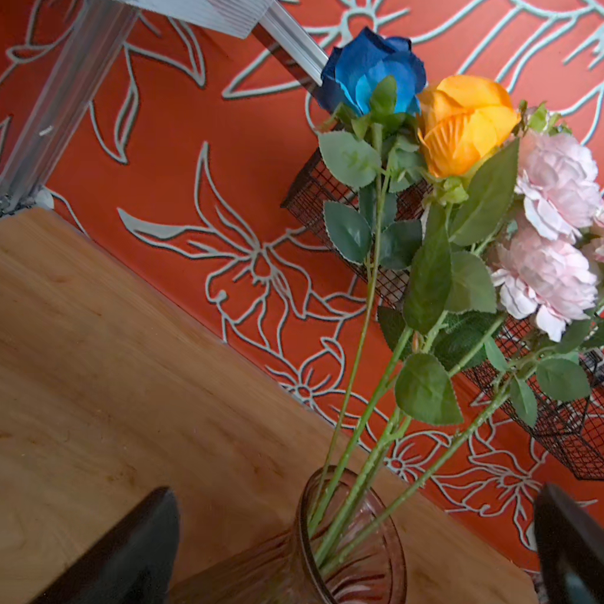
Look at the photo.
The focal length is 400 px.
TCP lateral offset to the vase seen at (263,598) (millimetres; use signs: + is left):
+60
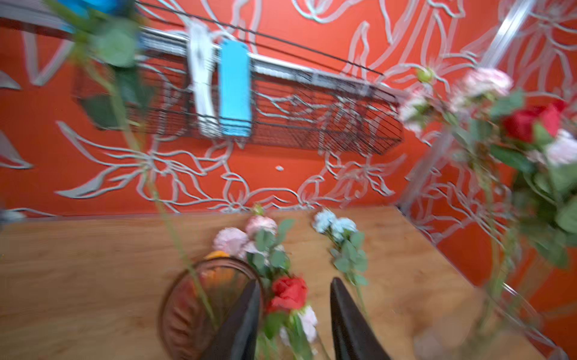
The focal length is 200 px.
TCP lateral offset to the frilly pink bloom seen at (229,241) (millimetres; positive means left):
+133
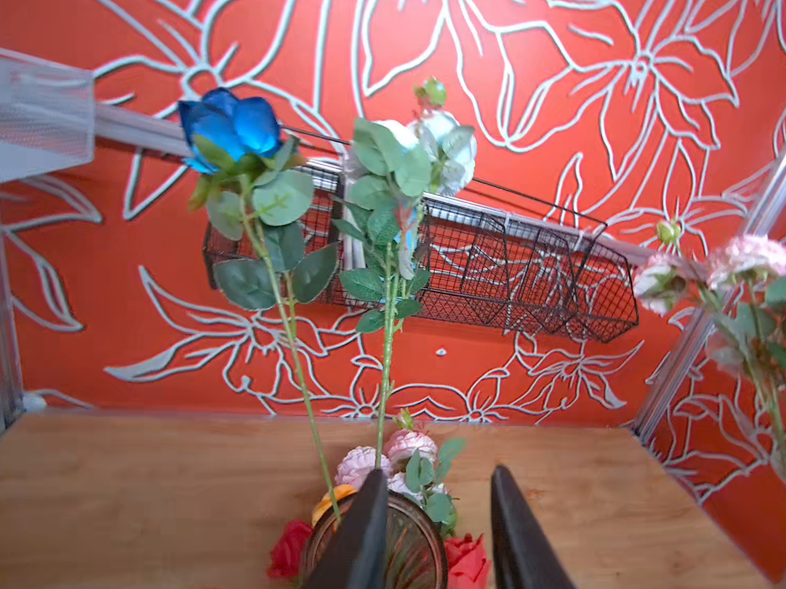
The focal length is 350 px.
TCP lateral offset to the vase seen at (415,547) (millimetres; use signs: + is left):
+14
